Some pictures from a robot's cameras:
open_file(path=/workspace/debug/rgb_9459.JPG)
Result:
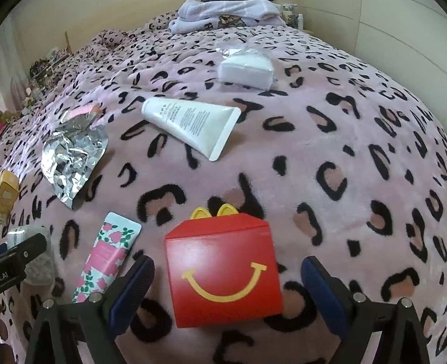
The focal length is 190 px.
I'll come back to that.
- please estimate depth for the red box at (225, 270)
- 7.8 centimetres
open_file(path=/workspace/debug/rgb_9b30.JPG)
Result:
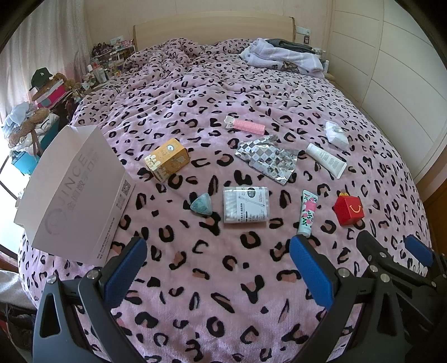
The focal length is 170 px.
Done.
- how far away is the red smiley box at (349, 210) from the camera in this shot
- 25.8 centimetres
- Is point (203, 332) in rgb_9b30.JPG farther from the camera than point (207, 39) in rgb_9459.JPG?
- no
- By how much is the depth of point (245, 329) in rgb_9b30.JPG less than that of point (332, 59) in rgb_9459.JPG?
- 6.9 centimetres
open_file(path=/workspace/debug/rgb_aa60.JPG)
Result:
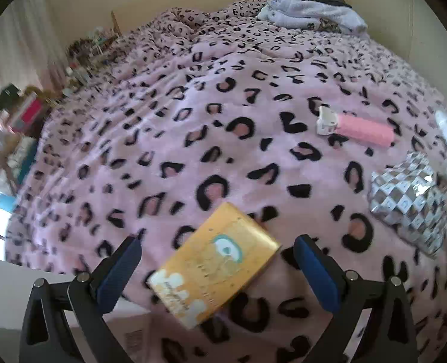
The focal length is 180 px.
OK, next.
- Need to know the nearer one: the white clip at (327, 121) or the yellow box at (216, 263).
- the yellow box
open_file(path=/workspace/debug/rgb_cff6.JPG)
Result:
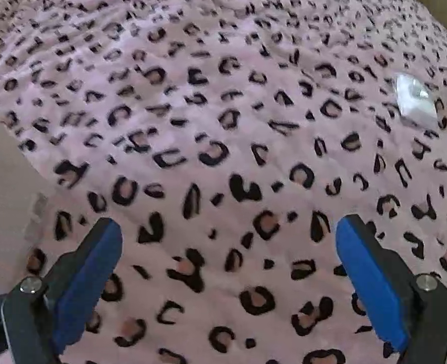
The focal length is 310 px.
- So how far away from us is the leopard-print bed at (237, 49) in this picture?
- 47.9 centimetres
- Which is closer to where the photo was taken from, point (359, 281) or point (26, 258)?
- point (359, 281)
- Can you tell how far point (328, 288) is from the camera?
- 30.5 centimetres
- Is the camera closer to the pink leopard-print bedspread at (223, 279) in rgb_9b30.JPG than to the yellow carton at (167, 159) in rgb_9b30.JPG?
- yes
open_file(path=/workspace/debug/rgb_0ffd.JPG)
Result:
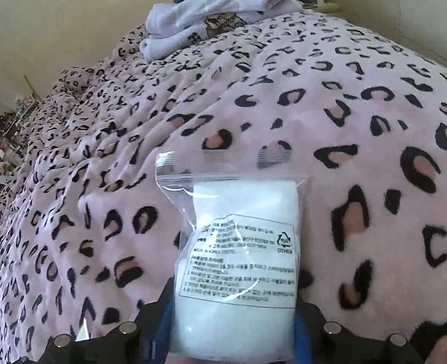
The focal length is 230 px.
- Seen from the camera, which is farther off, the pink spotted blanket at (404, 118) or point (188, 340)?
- the pink spotted blanket at (404, 118)
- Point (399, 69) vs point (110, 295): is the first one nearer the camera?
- no
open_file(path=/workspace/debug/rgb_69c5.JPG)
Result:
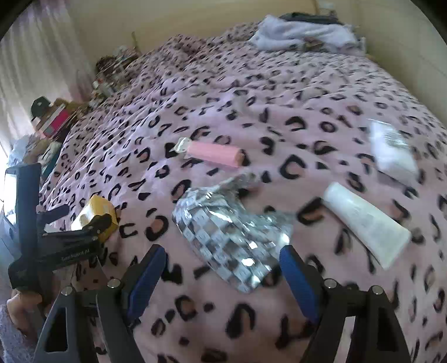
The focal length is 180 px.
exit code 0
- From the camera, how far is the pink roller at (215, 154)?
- 24.0 centimetres
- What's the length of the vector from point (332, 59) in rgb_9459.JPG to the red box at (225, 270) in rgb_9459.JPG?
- 38.2 centimetres
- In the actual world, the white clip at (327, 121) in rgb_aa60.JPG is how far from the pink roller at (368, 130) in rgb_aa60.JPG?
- 5.6 centimetres
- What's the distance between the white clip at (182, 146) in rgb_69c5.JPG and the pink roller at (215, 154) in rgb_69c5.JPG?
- 6.3 centimetres
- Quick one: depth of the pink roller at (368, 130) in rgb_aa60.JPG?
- 16.1 centimetres
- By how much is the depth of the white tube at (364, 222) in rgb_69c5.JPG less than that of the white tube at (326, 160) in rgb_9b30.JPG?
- 21.0 centimetres
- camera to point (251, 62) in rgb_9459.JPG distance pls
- 18.1 centimetres
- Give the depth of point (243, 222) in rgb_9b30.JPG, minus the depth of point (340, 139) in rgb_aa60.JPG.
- 9.6 centimetres
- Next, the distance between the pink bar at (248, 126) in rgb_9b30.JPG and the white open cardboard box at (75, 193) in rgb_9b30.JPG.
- 39.3 centimetres
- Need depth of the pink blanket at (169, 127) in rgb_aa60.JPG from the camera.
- 25.0 centimetres
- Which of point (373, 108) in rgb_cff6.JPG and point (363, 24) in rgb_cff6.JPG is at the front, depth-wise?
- point (373, 108) in rgb_cff6.JPG
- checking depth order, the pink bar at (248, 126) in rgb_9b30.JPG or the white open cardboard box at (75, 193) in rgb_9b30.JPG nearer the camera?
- the white open cardboard box
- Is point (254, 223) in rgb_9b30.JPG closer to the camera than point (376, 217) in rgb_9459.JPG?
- no
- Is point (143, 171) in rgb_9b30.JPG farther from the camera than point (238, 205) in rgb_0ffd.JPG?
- yes
